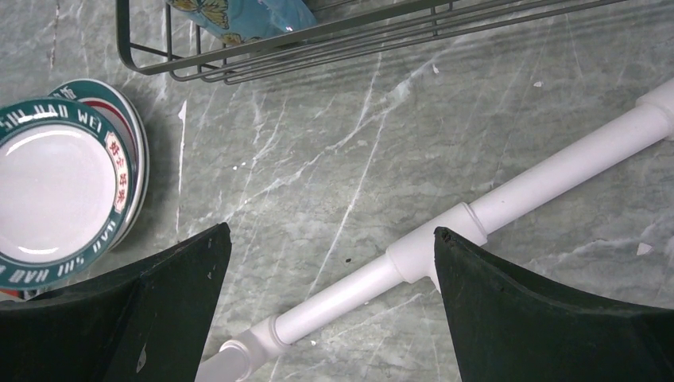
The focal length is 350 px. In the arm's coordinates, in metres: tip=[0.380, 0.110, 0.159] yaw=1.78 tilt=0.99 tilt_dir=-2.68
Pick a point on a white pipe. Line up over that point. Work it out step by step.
White pipe: at (644, 125)
Spot straight below the gripper: (399, 223)
Offset right in the image: about 0.161 m
Offset up in the image: about 0.063 m
Image right, in the arm's axes = (cos(yaw), sin(yaw)) = (cos(1.78), sin(1.78)) = (-0.208, 0.978)
Image up, in the arm's axes = (-sin(yaw), cos(yaw)) = (-0.978, -0.208)
Move = offset right * image right + offset up * image up = 0.161 * (-0.208, 0.978) + 0.063 * (-0.978, -0.208) = (-0.095, 0.144) m
Target = tip + move = (0.380, 0.110) + (-0.095, 0.144) = (0.285, 0.254) m
Length of the move = sqrt((-0.095)^2 + 0.144^2) = 0.173 m
Lined up already (within 0.02 m)? 0.173 >= 0.02, so no
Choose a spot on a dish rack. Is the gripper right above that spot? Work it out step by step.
Dish rack: at (408, 23)
Spot straight below the gripper: (399, 223)
Offset right in the image: about 0.010 m
Offset up in the image: about 0.169 m
Image right, in the arm's axes = (cos(yaw), sin(yaw)) = (cos(1.78), sin(1.78)) = (-0.208, 0.978)
Image up, in the arm's axes = (-sin(yaw), cos(yaw)) = (-0.978, -0.208)
Move = offset right * image right + offset up * image up = 0.010 * (-0.208, 0.978) + 0.169 * (-0.978, -0.208) = (-0.167, -0.025) m
Target = tip + move = (0.380, 0.110) + (-0.167, -0.025) = (0.213, 0.085) m
Length of the move = sqrt((-0.167)^2 + (-0.025)^2) = 0.169 m
Lined up (within 0.02 m)? 0.169 >= 0.02, so no
